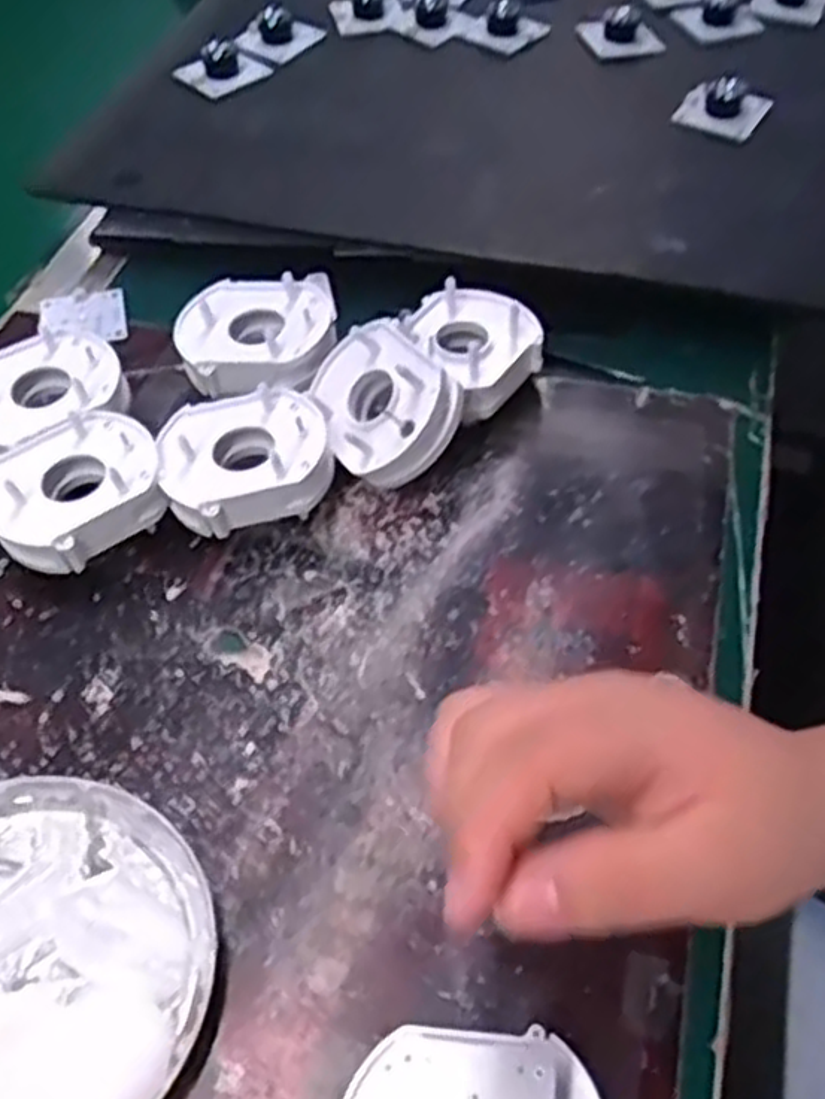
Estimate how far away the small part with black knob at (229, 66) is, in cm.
58.2
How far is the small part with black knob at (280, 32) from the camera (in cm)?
61.2
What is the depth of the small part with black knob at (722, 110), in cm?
54.7
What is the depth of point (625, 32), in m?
0.593
